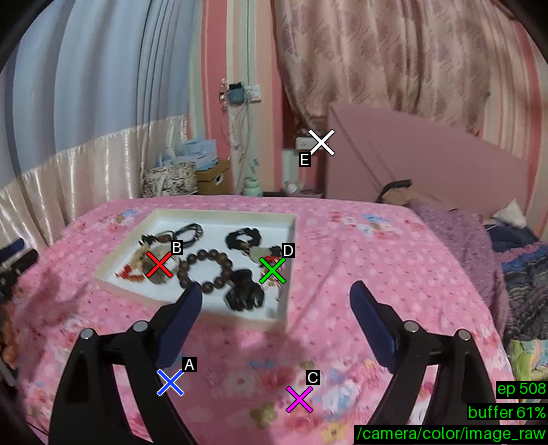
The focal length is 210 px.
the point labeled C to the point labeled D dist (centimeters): 19
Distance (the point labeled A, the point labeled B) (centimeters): 18
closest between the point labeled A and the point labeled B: point labeled A
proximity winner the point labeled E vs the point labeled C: point labeled C
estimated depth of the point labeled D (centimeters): 32
